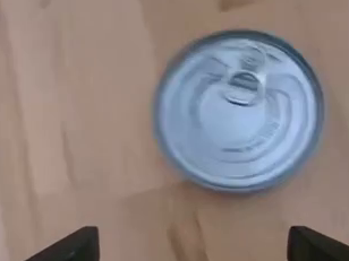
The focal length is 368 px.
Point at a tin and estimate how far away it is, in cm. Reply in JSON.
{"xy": [237, 111], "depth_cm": 19.0}
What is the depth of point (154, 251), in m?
0.22
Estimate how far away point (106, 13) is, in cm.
24.2
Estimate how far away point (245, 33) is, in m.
0.19
